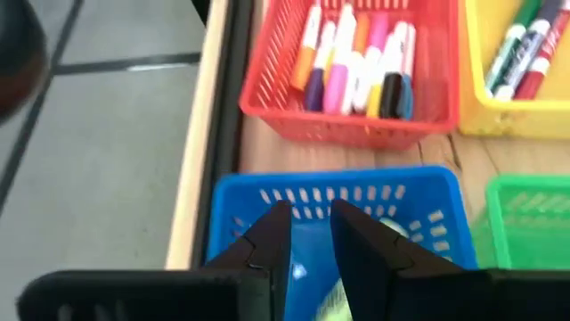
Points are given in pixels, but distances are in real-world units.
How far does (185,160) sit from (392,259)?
18.5cm

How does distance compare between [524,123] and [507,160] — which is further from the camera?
[507,160]

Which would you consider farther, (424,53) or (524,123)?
(424,53)

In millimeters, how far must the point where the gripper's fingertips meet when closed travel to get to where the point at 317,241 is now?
77

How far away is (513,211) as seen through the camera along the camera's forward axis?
145 mm

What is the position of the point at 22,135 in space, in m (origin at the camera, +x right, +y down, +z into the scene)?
(-1.217, -0.129, 1.314)

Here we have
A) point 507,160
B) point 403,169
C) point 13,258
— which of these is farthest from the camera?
point 13,258

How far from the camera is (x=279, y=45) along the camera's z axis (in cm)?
20.4

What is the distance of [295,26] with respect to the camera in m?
0.23

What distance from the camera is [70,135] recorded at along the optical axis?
4.167ft

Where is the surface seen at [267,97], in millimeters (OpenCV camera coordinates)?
(-13, -43, 188)

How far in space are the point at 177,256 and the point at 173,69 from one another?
1.32 metres

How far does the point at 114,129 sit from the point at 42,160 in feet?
1.12

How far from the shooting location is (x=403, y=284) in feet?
0.18

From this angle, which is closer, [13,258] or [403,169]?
[403,169]

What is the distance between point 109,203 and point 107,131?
335 millimetres

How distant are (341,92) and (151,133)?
3.876 ft

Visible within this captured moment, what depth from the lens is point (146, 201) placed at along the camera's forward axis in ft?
3.62

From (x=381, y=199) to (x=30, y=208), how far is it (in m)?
1.50

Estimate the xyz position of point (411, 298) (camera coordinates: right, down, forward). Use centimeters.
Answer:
(2.3, 2.5, 5.3)

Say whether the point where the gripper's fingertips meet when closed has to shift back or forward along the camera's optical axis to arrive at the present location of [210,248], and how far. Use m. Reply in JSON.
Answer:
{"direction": "forward", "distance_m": 0.027}

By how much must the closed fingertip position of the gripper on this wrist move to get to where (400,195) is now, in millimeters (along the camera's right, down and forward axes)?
(49, -2, 39)

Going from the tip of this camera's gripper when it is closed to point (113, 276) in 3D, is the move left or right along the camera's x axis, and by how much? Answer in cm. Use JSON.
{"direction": "left", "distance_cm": 3.1}

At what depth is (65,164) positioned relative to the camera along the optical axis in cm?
121.4

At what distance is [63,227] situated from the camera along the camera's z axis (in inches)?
43.43

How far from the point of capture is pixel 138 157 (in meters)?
1.18

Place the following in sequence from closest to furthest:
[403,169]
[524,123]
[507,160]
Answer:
[403,169], [524,123], [507,160]
